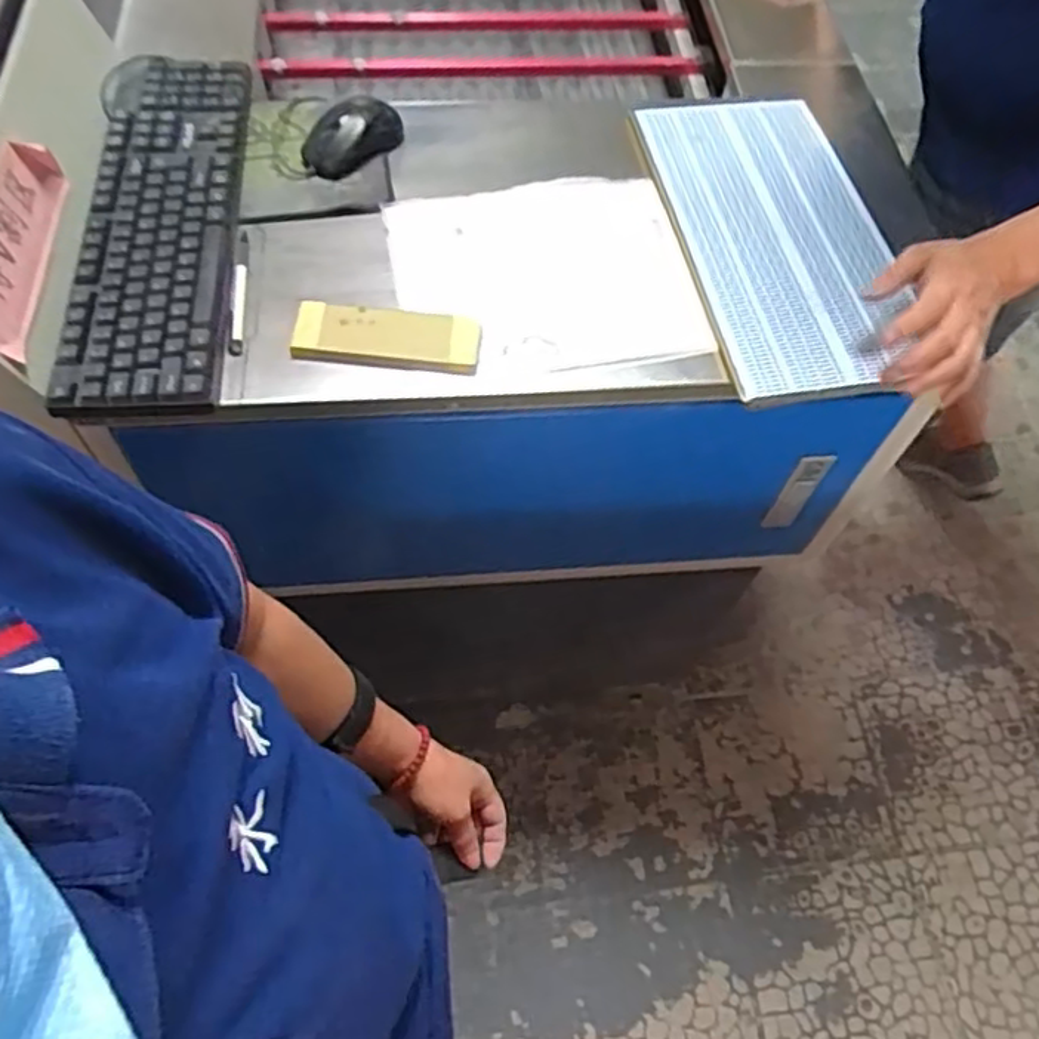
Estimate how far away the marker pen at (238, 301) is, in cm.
73.3
